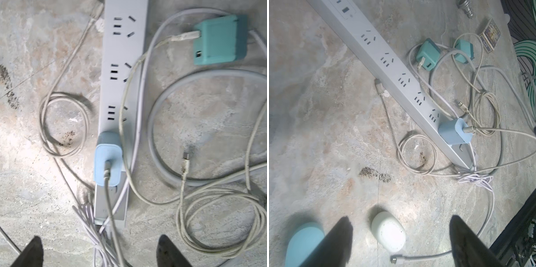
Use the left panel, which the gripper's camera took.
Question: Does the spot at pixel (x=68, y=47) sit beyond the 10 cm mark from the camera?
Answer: yes

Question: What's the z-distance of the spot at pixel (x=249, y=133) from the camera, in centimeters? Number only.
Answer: 27.7

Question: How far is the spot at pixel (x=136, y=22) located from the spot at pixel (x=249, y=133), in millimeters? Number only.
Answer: 187

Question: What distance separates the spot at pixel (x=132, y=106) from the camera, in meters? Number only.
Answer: 0.227

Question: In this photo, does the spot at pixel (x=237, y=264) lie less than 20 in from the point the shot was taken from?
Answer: yes

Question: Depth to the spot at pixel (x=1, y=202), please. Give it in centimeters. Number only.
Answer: 26.7

